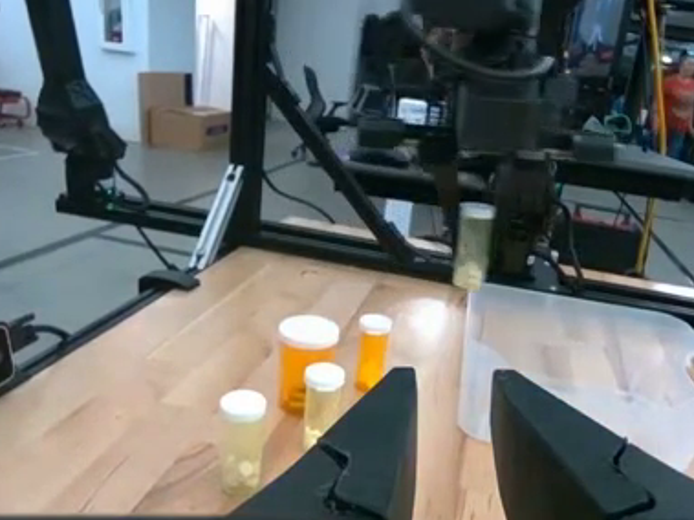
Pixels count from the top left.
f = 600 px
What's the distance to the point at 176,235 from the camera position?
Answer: I'd say 87.7 cm.
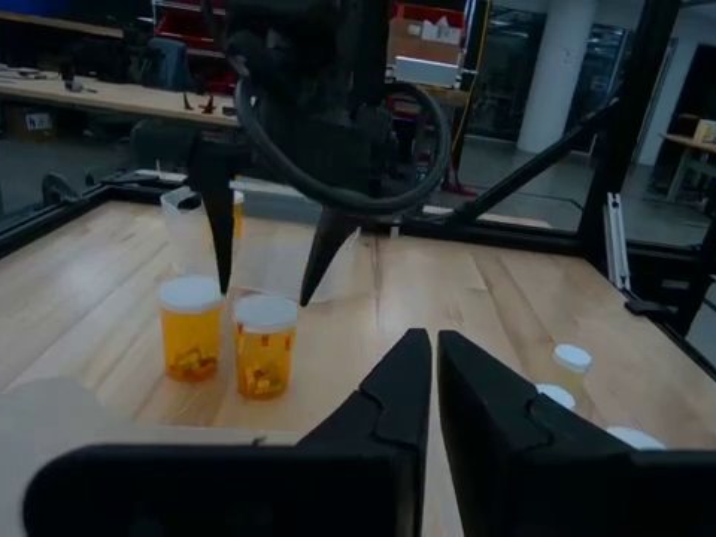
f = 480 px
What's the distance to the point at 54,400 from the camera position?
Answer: I'd say 34.3 cm.
